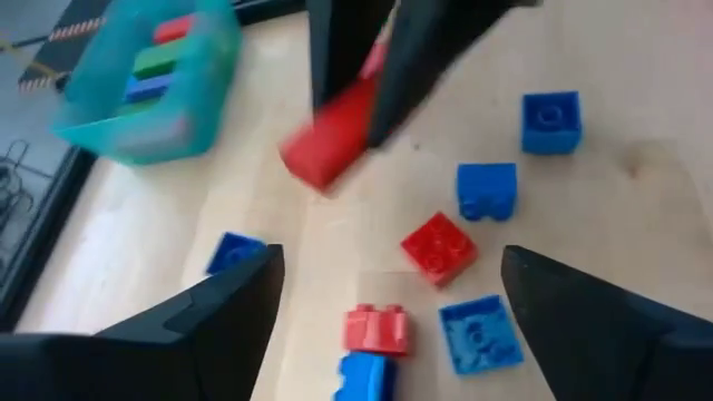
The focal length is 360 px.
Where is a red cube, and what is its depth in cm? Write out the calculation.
Location: (441, 250)
Endpoints: (422, 227), (459, 272)
Apparent size = √((459 − 422)² + (272 − 227)²) = 58 px
Real size ≈ 3.2 cm
Depth = focal length × real size / apparent size = 360 × 3.2 / 58 = 19.9 cm
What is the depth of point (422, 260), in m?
0.203
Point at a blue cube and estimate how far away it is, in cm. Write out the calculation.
Location: (486, 182)
Endpoints: (457, 191), (516, 191)
Apparent size = 516 − 457 = 59 px
Real size ≈ 3.1 cm
Depth = focal length × real size / apparent size = 360 × 3.1 / 59 = 18.9 cm
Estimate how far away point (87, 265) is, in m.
0.308
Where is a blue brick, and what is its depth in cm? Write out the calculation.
Location: (550, 109)
Endpoints: (552, 94), (552, 154)
Apparent size = 154 − 94 = 60 px
Real size ≈ 3.7 cm
Depth = focal length × real size / apparent size = 360 × 3.7 / 60 = 22.2 cm
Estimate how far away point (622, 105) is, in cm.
22.9
